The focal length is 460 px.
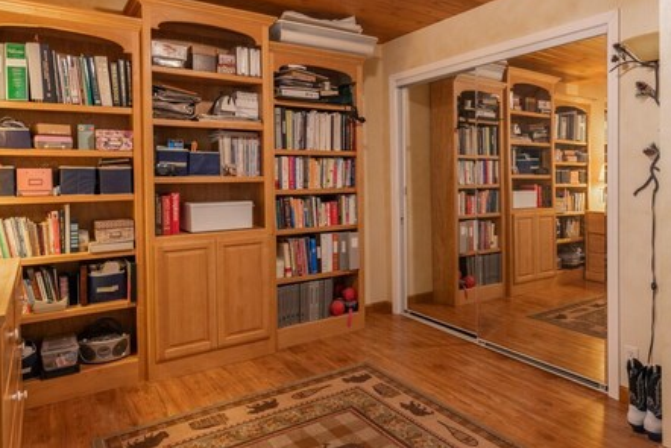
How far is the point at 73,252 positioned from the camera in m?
2.62

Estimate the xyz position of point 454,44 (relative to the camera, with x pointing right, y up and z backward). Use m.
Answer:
(0.90, 1.36, -3.36)

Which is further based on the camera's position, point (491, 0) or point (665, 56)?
point (491, 0)

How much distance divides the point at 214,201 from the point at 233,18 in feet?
4.10

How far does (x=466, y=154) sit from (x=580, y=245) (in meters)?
1.11

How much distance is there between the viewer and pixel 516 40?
290cm

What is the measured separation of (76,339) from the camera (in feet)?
8.94

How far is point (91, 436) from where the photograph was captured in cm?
224

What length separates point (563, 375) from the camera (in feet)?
9.16

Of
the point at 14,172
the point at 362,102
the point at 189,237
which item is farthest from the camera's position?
the point at 362,102

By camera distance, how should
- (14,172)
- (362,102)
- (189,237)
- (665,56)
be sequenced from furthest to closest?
(362,102) → (189,237) → (14,172) → (665,56)

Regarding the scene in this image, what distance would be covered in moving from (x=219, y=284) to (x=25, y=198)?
1178 mm

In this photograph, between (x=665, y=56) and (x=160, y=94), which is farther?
(x=160, y=94)

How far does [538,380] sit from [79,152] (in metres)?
2.94

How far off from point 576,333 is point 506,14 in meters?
2.20

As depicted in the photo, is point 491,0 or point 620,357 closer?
point 620,357

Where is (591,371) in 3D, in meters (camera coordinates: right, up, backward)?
(1.51, -0.86, -2.77)

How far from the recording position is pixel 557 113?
3.06 metres

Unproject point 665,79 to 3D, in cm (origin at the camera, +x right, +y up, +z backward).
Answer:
(135, 59, -181)

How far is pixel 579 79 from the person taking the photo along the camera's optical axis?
2.79m

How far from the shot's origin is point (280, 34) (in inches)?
122

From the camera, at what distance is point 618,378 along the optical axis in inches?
98.1

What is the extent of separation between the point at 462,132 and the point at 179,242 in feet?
7.65
